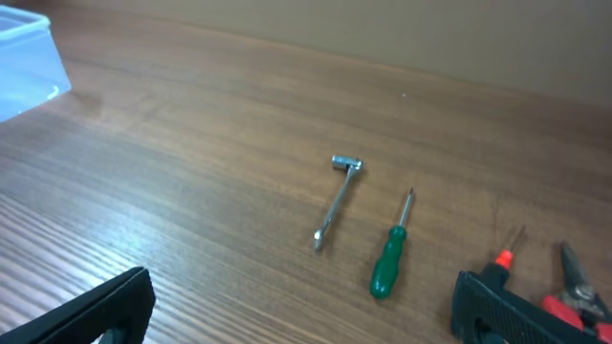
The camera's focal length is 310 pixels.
### Which way, left or right, would the green screwdriver at (x=387, y=264) travel in the picture if someone kicked it straight at the pliers at (x=577, y=306)?
Right.

### If this photo were flipped top to bottom, would the pliers at (x=577, y=306) appear to the left or right of the green screwdriver at (x=387, y=264)?
Right.

